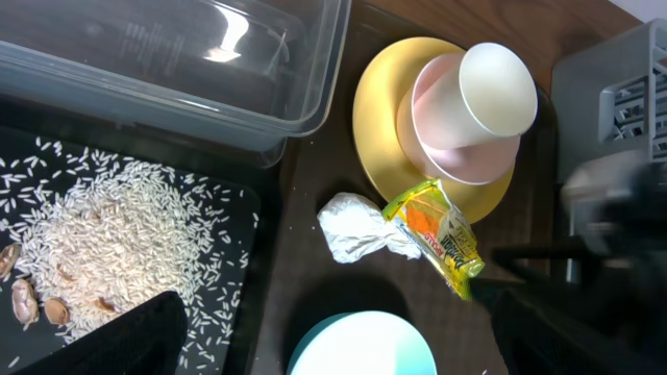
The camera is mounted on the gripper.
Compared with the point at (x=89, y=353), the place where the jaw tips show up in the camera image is higher.
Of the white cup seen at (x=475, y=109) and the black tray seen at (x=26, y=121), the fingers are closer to the white cup.
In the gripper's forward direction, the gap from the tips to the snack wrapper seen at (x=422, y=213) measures 16.8 centimeters.
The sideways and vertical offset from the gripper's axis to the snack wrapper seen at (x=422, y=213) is 7.1 centimeters to the right and 6.7 centimeters down.
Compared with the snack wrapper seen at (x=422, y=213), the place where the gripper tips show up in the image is lower.
